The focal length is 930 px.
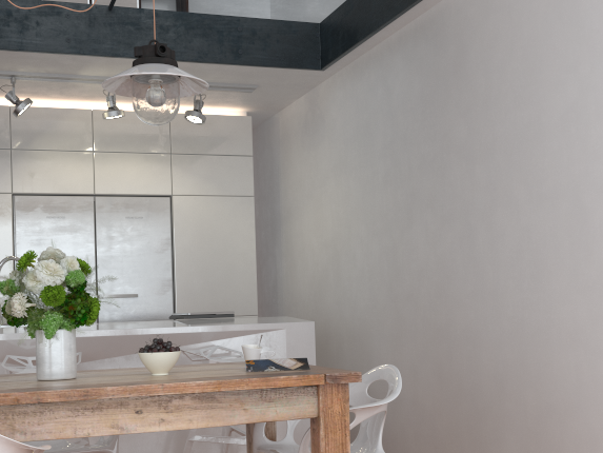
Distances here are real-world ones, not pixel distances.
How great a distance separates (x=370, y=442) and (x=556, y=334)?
95 centimetres

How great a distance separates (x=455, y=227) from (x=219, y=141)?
2.89 m

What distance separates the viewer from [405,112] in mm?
5277

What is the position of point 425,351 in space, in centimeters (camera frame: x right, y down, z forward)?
(68, 68, 502)

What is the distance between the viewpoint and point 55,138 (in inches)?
266

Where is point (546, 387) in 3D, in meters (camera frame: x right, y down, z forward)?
(1.05, 0.69, 3.94)

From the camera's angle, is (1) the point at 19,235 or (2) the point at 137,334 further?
(1) the point at 19,235

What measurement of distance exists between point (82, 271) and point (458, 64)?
2346 millimetres

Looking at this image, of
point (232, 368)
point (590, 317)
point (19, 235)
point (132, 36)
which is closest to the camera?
point (232, 368)

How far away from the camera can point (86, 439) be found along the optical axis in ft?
15.2

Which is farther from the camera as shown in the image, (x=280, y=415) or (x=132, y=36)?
(x=132, y=36)

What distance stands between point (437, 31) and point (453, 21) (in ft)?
0.56

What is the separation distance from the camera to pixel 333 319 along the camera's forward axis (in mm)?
6339

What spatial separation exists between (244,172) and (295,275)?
88 cm

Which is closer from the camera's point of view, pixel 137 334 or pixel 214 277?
pixel 137 334

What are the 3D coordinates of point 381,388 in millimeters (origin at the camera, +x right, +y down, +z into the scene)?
(483, 975, 5575)

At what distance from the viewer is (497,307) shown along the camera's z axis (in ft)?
14.2

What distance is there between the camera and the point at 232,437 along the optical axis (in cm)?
464

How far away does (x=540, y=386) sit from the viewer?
13.1 feet

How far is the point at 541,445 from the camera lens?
13.0 ft

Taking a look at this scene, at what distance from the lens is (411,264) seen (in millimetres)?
5189

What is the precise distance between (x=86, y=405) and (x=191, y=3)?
3540mm

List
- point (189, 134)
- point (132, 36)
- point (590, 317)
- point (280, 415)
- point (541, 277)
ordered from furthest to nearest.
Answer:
point (189, 134) > point (132, 36) > point (541, 277) > point (590, 317) > point (280, 415)
